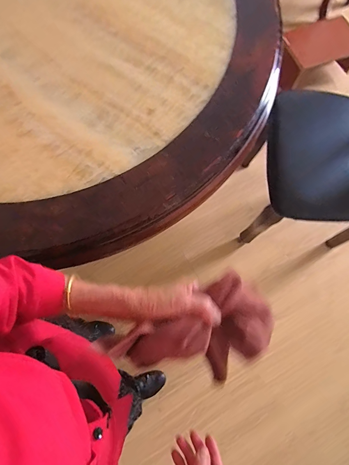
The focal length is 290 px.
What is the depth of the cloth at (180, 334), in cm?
40.9
